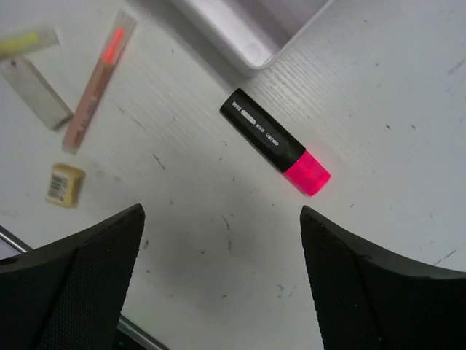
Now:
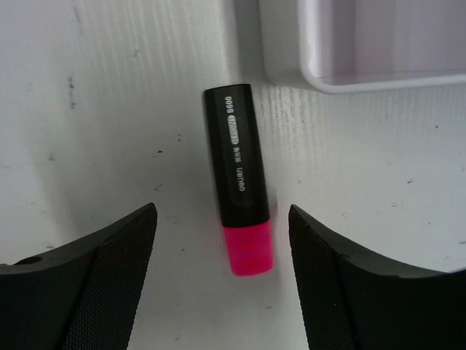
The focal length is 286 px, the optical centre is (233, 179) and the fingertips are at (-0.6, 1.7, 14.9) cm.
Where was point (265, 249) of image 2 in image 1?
[316, 169]
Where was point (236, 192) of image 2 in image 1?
[274, 147]
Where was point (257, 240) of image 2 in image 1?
[306, 166]
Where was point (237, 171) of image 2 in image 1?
[267, 136]
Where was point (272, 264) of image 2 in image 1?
[329, 174]
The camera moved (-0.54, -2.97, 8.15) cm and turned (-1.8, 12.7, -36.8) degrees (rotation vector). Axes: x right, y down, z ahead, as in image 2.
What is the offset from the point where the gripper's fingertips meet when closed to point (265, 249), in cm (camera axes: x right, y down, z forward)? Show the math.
Match in image 1: (316, 169)
Lens distortion: small
With the camera's turn undone = (316, 169) rotated by (1.8, -12.7, 36.8) degrees = (247, 192)
Shift in y = 192 − 249 = -57 px
Pixels from centre = 192 − 179 = 13 px
Depth = (focal length × move down − pixels from centre × move ahead) ÷ shift = (286 × (-2.97) − 13 × 8.15) ÷ (-57) = (-849.42 − 105.95) ÷ (-57) = -955.37 ÷ (-57) = 16.8 cm
Right of the camera = (x − centre x) × depth ÷ focal length = (265 − 233) × 16.8 ÷ 286 = 1.9 cm
Down from the camera = (y − centre y) × depth ÷ focal length = (249 − 179) × 16.8 ÷ 286 = 4.1 cm
From the fingertips = (right, down, depth) − fingertips = (1.9, 4.1, 16.8) − (-0.6, 1.7, 14.9) = (2.5, 2.4, 1.9) cm
Would the fingertips close on that exact spot? no
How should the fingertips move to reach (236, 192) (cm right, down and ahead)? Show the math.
Match in image 1: (274, 147)
Lens distortion: small
With the camera's turn undone = (274, 147) rotated by (1.8, -12.7, 36.8) degrees = (228, 150)
Shift in y = 150 − 192 = -42 px
Pixels from centre = 150 − 179 = -29 px
Depth = (focal length × move down − pixels from centre × move ahead) ÷ shift = (286 × (-2.97) − (-29) × 8.15) ÷ (-42) = (-849.42 − (-236.35)) ÷ (-42) = -613.07 ÷ (-42) = 14.6 cm
Right of the camera = (x − centre x) × depth ÷ focal length = (236 − 233) × 14.6 ÷ 286 = 0.2 cm
Down from the camera = (y − centre y) × depth ÷ focal length = (192 − 179) × 14.6 ÷ 286 = 0.7 cm
From the fingertips = (right, down, depth) − fingertips = (0.2, 0.7, 14.6) − (-0.6, 1.7, 14.9) = (0.8, -1.0, -0.3) cm
Would the fingertips close on that exact spot? maybe
